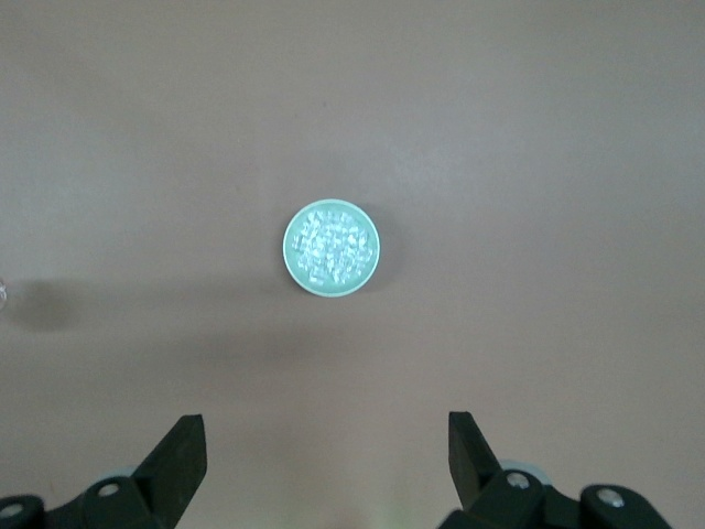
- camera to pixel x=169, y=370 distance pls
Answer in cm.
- 66.7 centimetres
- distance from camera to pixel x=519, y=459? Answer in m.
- 0.694 metres
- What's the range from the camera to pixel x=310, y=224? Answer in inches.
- 24.3 inches
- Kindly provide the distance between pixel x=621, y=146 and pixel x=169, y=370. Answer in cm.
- 77.4 centimetres
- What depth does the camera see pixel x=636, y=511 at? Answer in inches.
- 3.6 inches
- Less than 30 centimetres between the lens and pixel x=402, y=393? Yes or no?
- no
